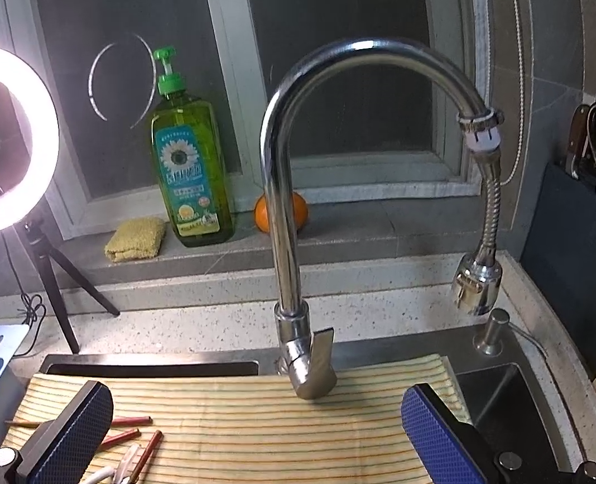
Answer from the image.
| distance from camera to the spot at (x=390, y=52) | 0.20m |
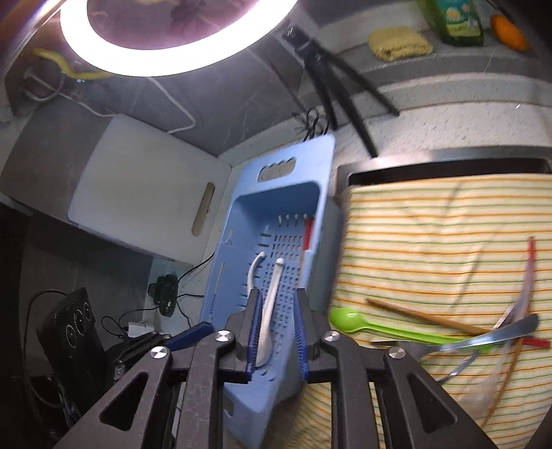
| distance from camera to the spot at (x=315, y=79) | 0.23m |
